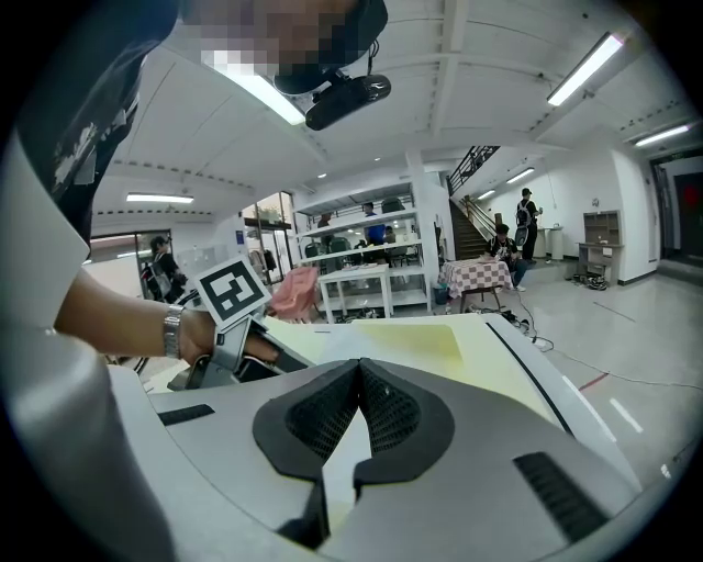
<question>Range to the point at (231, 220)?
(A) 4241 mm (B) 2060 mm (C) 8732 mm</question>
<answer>(A)</answer>
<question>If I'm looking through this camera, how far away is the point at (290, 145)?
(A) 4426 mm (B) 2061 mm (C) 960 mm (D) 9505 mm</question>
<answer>(B)</answer>
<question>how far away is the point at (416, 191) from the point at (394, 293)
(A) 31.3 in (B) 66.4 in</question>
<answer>(B)</answer>
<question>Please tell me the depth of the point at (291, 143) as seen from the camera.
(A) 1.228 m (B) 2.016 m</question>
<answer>(B)</answer>
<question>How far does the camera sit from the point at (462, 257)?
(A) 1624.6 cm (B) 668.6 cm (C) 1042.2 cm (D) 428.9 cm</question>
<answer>(D)</answer>
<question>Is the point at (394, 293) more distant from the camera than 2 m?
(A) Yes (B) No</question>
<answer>(A)</answer>
